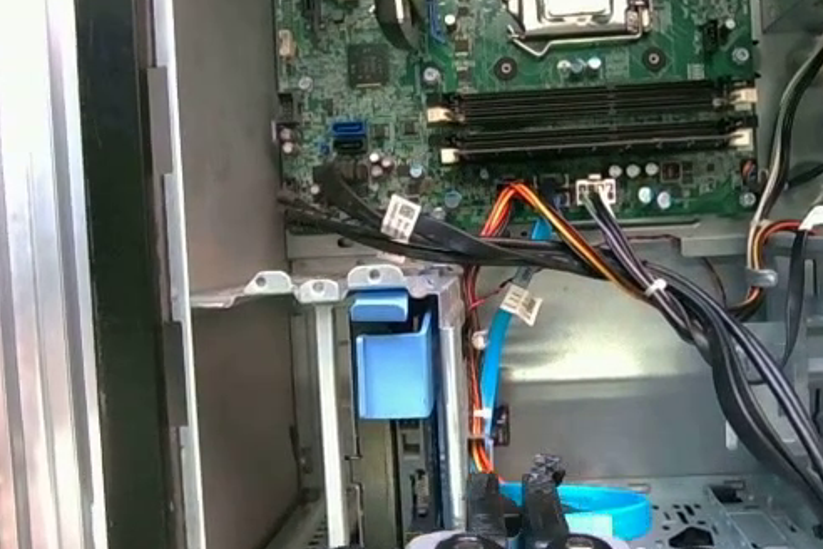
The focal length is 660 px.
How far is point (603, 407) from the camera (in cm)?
35.9
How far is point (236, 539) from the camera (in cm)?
26.5
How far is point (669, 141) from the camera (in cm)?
30.8
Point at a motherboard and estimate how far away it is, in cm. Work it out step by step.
Position in the image: (511, 5)
Endpoints: (277, 31), (750, 24)
Size in the image = √((750 − 277)² + (31 − 24)²) = 473 px
Actual size ≈ 24.4 cm
Distance from the camera = focal length × actual size / size in the image = 660 × 24.4 / 473 = 34.0 cm
